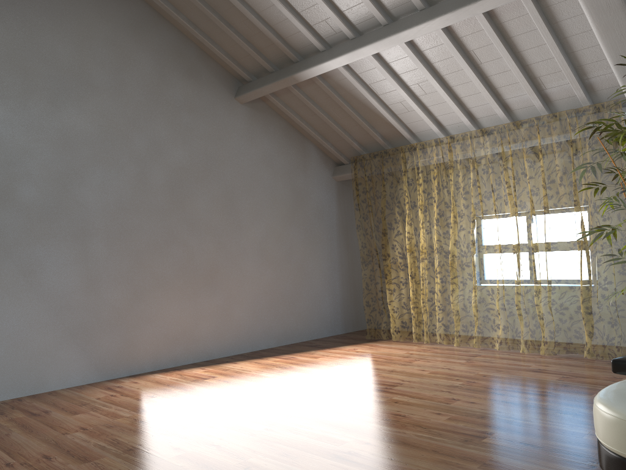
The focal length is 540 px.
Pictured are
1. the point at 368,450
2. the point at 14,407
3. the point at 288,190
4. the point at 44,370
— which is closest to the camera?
the point at 368,450

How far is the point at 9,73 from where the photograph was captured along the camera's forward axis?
5.09 m

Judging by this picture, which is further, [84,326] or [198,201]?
[198,201]

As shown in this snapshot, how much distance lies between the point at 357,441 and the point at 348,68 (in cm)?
427

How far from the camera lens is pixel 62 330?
17.3 ft

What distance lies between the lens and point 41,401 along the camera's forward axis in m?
4.79

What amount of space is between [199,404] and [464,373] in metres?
2.46

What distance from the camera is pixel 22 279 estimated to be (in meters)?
5.06

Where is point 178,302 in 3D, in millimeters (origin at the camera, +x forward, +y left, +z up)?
(6203, 1542, -766)

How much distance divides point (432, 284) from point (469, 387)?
38.8 feet

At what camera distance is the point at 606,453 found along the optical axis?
8.54ft

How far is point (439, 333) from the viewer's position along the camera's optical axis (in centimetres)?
1520

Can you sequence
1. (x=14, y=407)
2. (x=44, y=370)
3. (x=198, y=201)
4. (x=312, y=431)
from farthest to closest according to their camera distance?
(x=198, y=201), (x=44, y=370), (x=14, y=407), (x=312, y=431)

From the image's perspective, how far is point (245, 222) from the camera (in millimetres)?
6967

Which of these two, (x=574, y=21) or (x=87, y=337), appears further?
(x=87, y=337)

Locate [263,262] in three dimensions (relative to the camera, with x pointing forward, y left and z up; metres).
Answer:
(7.14, 0.66, -0.37)

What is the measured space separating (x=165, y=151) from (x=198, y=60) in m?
1.27

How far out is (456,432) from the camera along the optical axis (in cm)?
343

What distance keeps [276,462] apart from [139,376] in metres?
3.08

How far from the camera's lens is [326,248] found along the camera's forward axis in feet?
26.3

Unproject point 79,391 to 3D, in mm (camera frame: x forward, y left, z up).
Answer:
(5081, 2186, -1470)

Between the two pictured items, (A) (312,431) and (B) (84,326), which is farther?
(B) (84,326)

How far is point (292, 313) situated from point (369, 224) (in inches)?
439
